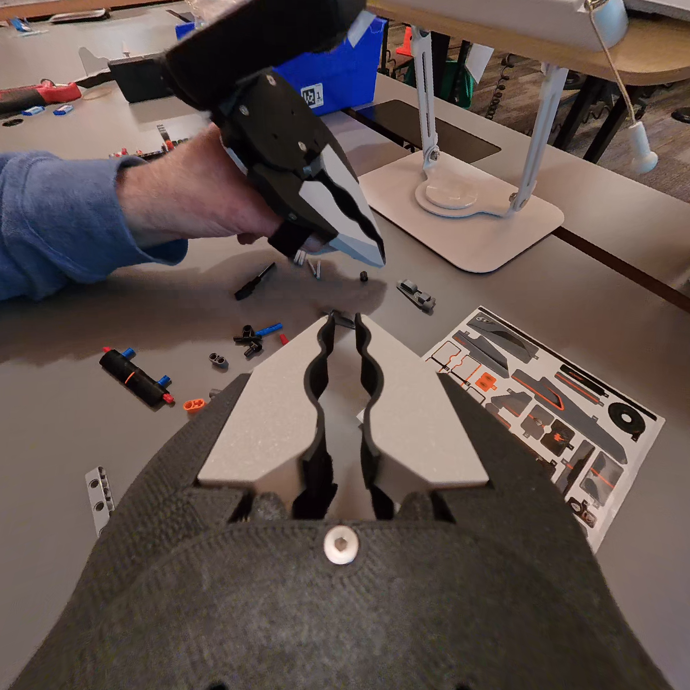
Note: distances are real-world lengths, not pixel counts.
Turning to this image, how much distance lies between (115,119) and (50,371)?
563mm

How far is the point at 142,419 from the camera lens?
21.8 centimetres

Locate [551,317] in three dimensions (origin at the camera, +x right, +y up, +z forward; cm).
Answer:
(18.5, 2.5, 26.0)

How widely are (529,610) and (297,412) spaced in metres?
0.058

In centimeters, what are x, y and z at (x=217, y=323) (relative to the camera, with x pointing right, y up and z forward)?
(-11.8, 2.0, 26.7)

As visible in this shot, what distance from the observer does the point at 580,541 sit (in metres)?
0.054

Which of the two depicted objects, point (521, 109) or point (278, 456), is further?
point (521, 109)

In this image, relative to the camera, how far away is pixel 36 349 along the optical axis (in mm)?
255

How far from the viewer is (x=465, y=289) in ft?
0.925

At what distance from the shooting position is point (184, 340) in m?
0.257

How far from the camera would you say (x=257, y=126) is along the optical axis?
0.585ft

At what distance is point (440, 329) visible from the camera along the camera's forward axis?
25.6 cm

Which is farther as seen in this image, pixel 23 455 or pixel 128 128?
pixel 128 128

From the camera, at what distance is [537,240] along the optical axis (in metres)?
0.311

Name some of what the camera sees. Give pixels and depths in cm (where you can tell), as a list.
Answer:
- blue sleeve (56, 224): 20.5 cm
- orange connector (194, 404)
- grey holed beam (99, 492): 18.4 cm

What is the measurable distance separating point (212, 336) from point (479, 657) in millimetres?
263

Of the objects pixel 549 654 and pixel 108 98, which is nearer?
pixel 549 654

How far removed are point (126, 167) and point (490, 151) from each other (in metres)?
0.463
